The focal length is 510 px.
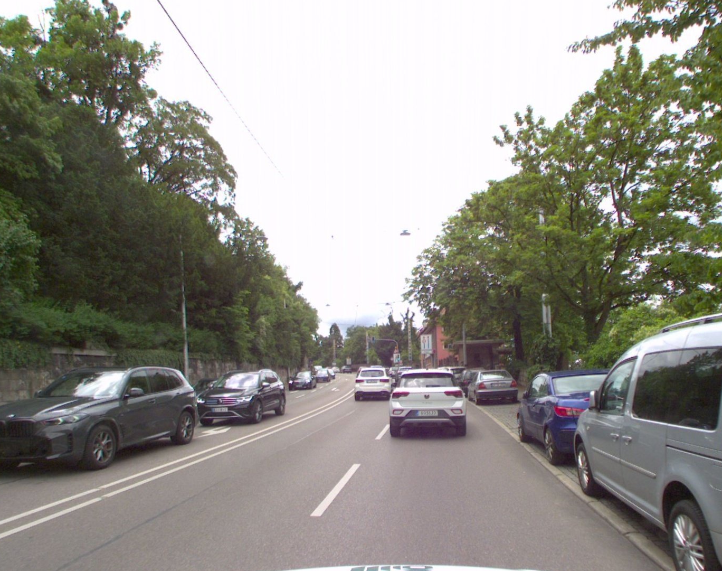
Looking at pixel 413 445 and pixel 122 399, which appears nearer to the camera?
pixel 122 399

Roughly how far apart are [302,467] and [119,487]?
2604 mm

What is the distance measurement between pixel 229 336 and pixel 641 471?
97.4ft

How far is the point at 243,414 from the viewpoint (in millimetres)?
15196

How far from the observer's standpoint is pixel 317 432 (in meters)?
12.4

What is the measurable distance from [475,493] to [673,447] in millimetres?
3089

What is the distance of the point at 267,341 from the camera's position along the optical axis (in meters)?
41.5

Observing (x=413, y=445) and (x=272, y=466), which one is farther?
(x=413, y=445)

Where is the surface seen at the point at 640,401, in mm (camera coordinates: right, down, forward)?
(2292, 927, 3989)

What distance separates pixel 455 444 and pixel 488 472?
288cm

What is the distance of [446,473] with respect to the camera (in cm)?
721

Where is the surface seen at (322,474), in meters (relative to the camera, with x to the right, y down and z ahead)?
(-0.57, 2.77, 7.31)

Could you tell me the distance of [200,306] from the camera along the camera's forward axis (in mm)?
30320

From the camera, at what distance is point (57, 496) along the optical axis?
640cm

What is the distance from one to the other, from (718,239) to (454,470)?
4665 mm

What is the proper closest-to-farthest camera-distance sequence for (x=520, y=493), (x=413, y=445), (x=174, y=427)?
1. (x=520, y=493)
2. (x=413, y=445)
3. (x=174, y=427)

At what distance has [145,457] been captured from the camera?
31.3 ft

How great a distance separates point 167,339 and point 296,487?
19.2 meters

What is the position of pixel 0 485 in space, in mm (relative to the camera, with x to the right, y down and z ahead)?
(-5270, 2886, 7379)

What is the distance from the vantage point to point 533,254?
16377mm

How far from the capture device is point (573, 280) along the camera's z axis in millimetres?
19755

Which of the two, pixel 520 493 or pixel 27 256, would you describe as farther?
pixel 27 256

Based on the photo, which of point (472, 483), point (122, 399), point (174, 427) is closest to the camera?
point (472, 483)
